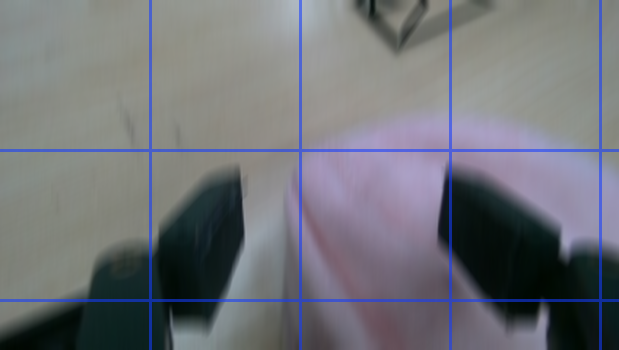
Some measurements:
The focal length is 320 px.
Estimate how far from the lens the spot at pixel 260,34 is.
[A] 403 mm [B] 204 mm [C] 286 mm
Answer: B
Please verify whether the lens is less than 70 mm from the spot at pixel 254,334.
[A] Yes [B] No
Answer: B
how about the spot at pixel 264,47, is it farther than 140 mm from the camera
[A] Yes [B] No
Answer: A
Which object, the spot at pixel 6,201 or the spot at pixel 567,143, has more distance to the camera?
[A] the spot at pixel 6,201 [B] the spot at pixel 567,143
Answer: B
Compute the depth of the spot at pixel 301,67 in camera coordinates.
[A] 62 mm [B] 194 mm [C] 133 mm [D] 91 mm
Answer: B
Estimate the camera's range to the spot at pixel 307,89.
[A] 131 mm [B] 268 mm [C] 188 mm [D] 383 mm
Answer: C
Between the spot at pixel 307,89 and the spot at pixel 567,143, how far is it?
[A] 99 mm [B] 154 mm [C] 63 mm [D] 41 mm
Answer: B
